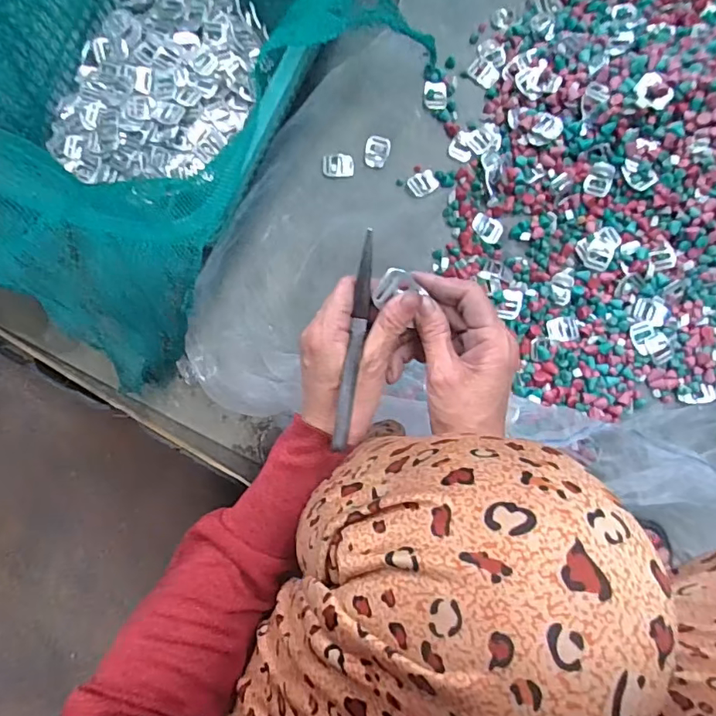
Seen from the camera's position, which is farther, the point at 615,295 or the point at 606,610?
the point at 615,295

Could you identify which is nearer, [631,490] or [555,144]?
[631,490]

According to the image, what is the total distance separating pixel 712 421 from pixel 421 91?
55.1 cm

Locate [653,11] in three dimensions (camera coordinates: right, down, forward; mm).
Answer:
(387, -454, 649)

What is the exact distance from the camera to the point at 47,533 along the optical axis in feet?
2.294

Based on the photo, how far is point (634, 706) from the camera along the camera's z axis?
138mm

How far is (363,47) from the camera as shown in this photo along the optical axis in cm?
62.8

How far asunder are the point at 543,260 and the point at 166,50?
524mm

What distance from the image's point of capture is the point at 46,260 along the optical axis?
1.366 feet

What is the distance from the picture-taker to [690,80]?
1.870 ft

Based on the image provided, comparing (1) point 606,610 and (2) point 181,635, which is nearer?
(1) point 606,610

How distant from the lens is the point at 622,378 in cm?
60.1

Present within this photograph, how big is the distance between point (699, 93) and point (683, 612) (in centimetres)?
55.9

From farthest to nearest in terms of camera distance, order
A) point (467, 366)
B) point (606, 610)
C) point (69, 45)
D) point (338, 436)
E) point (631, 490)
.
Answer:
1. point (69, 45)
2. point (631, 490)
3. point (467, 366)
4. point (338, 436)
5. point (606, 610)

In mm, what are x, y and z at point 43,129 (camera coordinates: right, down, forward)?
(-379, -275, 598)

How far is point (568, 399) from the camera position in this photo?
23.11 inches

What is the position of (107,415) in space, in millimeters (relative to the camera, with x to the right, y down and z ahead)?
(-358, 82, 708)

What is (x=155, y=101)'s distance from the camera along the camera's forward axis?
0.580m

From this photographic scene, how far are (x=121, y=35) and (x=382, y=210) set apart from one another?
0.377 metres

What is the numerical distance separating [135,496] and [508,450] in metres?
0.668

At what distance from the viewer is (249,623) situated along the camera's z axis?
0.293 metres

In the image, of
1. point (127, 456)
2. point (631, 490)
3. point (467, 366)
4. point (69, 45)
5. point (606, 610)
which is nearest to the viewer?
point (606, 610)

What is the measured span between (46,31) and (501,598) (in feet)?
2.406
